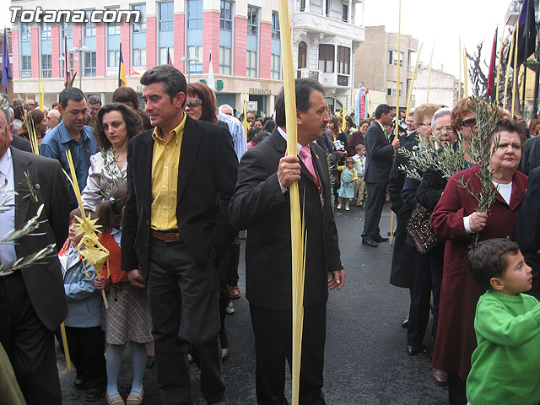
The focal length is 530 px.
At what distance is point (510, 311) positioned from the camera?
267 centimetres

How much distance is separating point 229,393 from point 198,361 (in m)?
0.42

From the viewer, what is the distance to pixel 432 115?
5.27 metres

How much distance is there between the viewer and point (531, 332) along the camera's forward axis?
2451mm

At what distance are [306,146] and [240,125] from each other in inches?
112

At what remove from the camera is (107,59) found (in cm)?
3653

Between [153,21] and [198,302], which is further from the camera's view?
[153,21]

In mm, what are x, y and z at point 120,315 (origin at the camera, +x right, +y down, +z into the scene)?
(-1022, 769, 3594)

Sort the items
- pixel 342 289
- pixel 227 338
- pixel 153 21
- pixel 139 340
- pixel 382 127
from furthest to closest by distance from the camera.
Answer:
pixel 153 21 → pixel 382 127 → pixel 342 289 → pixel 227 338 → pixel 139 340

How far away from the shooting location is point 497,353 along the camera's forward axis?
104 inches

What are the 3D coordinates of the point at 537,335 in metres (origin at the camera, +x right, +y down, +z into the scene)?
(1.31, 0.65, 2.58)

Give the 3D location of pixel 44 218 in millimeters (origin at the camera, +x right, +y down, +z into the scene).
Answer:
(-1218, 84, 2842)

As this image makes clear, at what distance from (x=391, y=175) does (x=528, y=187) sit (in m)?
2.07

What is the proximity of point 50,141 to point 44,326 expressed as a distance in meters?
2.15

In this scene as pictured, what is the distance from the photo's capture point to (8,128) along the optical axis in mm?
2707

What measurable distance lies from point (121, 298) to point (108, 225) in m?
0.51

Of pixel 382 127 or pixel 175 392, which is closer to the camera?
pixel 175 392

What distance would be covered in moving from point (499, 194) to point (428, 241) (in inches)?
34.3

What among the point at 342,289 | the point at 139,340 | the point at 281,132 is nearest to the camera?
the point at 281,132

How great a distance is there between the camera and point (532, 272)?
2967mm

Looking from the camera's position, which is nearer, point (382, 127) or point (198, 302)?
point (198, 302)

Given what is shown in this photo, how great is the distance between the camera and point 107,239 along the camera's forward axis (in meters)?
3.64

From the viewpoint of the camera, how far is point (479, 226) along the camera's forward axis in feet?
9.87
